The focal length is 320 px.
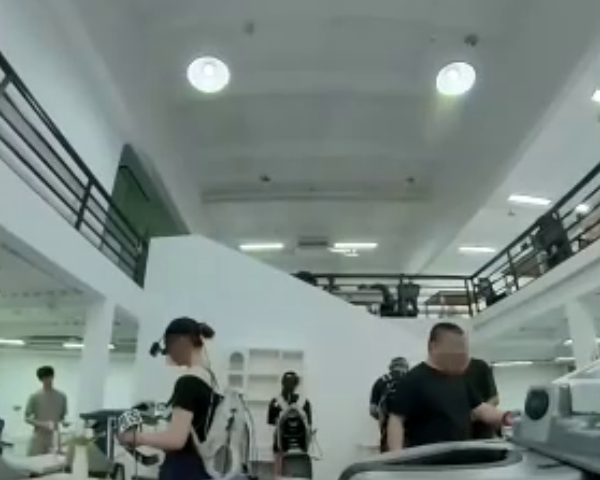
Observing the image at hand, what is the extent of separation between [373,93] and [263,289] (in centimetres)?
403.4

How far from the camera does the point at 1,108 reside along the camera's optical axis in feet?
7.37

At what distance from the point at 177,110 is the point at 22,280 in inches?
157.52

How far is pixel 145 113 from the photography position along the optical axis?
5049mm

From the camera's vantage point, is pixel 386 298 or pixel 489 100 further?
pixel 386 298

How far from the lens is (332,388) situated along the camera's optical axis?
13.608ft

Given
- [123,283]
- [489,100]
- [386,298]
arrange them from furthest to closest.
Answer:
[386,298] → [489,100] → [123,283]

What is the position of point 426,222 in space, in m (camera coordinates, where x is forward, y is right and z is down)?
(9.124, 3.525, -0.553)

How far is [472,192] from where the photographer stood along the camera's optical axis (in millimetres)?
7355

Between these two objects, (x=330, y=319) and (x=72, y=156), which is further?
(x=330, y=319)

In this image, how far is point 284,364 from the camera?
167.18 inches

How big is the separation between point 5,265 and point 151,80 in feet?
12.26

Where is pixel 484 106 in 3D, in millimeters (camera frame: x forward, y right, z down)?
(5902, 3461, -2601)

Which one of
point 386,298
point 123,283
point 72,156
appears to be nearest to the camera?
point 72,156

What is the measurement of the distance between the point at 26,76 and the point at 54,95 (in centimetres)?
48.9

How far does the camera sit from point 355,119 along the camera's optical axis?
6438 mm

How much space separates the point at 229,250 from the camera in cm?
512.7

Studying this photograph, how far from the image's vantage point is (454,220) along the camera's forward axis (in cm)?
815.7

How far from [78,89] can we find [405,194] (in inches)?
283.48

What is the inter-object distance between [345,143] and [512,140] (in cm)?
324.5

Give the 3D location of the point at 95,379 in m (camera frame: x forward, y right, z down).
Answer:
(3.071, -2.378, 1.552)

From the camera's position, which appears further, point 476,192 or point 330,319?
point 476,192

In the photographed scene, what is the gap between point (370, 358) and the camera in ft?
14.63
